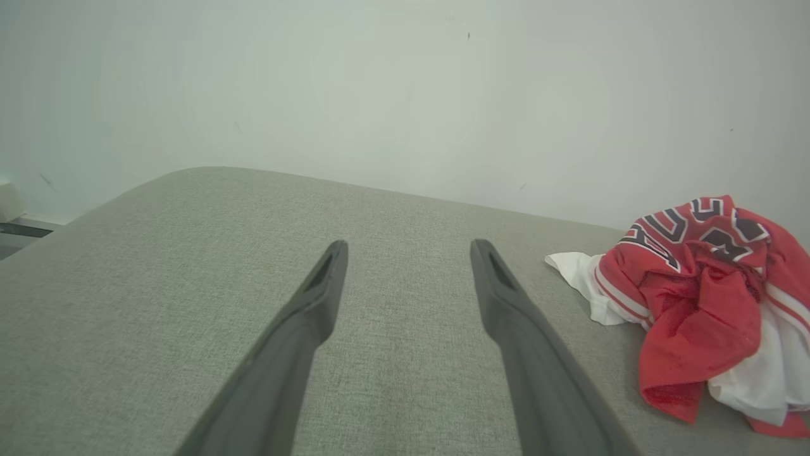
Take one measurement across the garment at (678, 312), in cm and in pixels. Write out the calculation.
Actual span ≈ 16.2 cm
Endpoints: (678, 206), (678, 417)
Apparent span = 417 - 206 = 211 px
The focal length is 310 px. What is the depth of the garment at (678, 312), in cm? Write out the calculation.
Distance = focal length * actual span / apparent span = 310 * 16.2 / 211 = 23.8 cm
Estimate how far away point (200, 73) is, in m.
0.545
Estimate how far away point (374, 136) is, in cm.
60.0
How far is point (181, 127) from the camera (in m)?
0.591
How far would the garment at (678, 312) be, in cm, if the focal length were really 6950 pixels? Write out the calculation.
Distance = focal length * actual span / apparent span = 6950 * 16.2 / 211 = 533.6 cm
